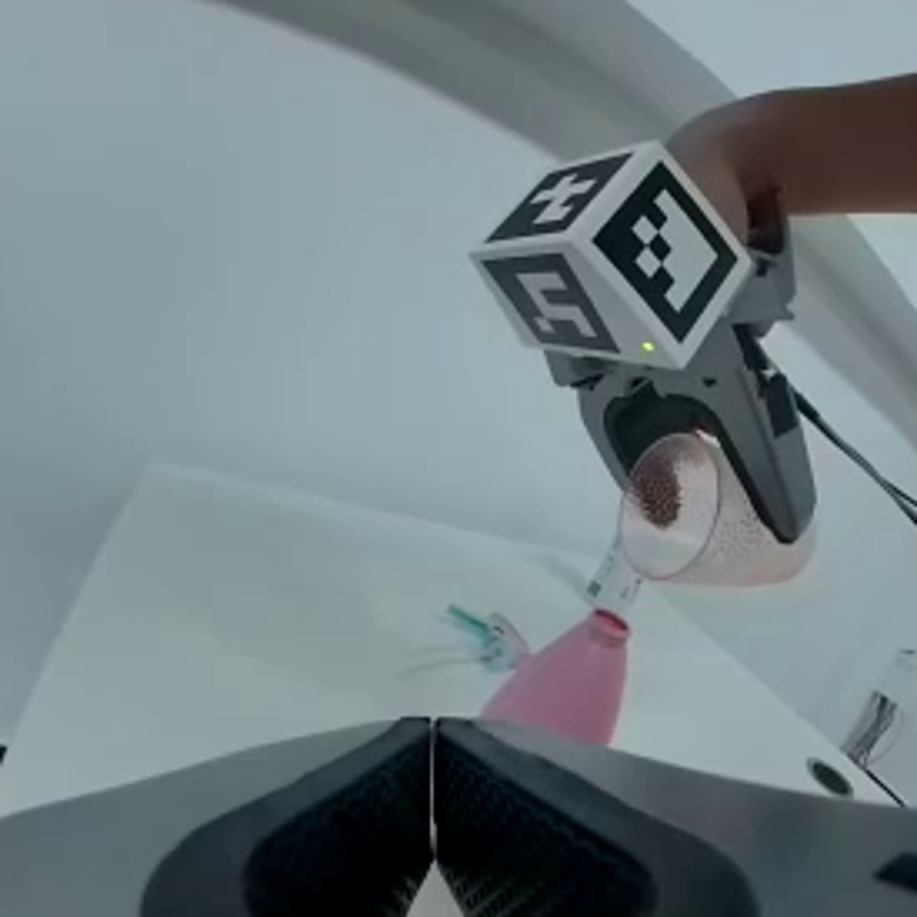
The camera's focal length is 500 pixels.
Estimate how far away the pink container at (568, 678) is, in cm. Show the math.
True size ≈ 6.1 cm
Edges: (520, 659), (624, 682)
Size in the image = sqrt((624 - 520)^2 + (682 - 659)^2) = 107 px
Distance = focal length * true size / size in the image = 500 * 6.1 / 107 = 28.5 cm
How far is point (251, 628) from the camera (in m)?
0.370
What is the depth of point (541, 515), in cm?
82.4
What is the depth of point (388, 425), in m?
0.695
